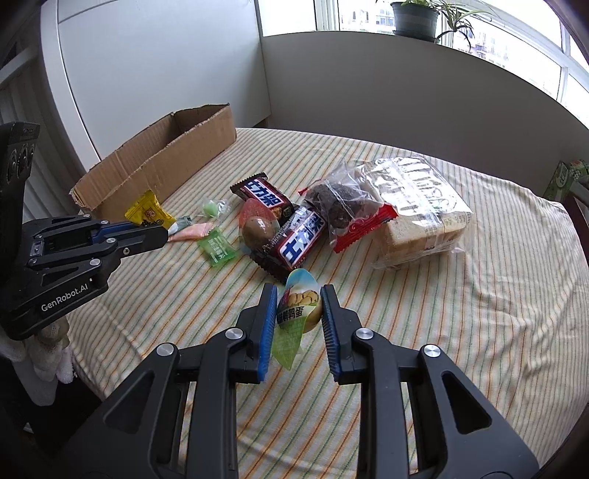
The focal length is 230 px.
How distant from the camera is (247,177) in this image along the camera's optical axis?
267mm

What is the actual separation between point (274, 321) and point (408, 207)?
12.7 cm

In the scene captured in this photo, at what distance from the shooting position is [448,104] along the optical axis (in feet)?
1.549

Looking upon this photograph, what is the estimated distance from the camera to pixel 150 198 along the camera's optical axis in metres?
0.138

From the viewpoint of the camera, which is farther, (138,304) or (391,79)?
(391,79)

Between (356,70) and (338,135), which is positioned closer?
(356,70)

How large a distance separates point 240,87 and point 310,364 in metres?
0.727

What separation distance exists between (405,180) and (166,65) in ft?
1.755

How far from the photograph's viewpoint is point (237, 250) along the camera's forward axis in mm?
194

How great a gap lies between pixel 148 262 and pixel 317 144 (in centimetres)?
26.2

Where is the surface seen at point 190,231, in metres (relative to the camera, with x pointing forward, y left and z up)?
(0.207, 0.103, 0.002)

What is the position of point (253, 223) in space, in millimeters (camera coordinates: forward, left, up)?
(184, 34, 8)

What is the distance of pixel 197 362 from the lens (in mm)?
65

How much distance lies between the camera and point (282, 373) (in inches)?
4.81

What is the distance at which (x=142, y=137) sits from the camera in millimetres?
319

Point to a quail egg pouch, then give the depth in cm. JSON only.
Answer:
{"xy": [300, 306], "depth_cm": 10.1}

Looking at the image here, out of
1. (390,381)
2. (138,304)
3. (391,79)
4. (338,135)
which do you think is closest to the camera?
(390,381)

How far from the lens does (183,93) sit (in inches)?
16.73
